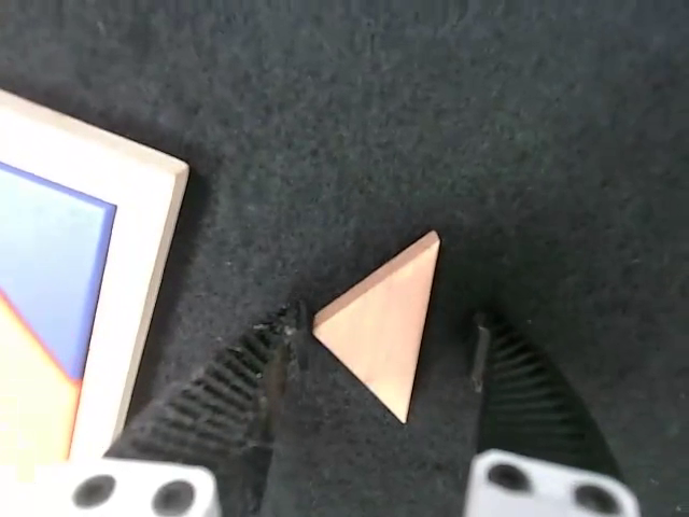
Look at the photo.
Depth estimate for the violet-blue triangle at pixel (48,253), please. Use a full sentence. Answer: The photo places the violet-blue triangle at pixel (48,253) at a depth of 10.8 centimetres.
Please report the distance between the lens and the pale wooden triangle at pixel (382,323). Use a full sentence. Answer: The pale wooden triangle at pixel (382,323) is at a depth of 11.4 centimetres.
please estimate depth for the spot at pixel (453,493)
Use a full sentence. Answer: The spot at pixel (453,493) sits 14.3 centimetres from the camera.
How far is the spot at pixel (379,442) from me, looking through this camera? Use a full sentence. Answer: The camera is separated from the spot at pixel (379,442) by 13.5 centimetres.
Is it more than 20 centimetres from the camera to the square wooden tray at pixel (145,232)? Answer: no
